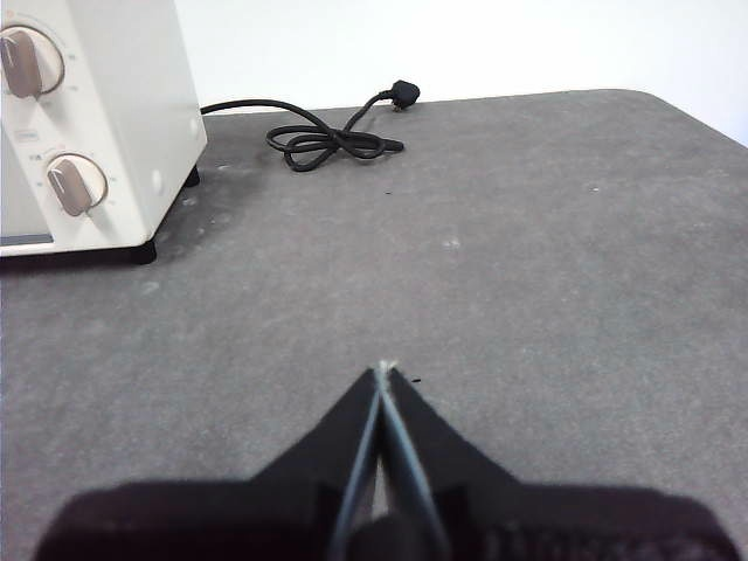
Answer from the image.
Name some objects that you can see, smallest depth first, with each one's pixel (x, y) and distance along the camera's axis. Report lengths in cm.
1. white toaster oven: [103, 130]; 32.9 cm
2. black power cord: [320, 136]; 56.9 cm

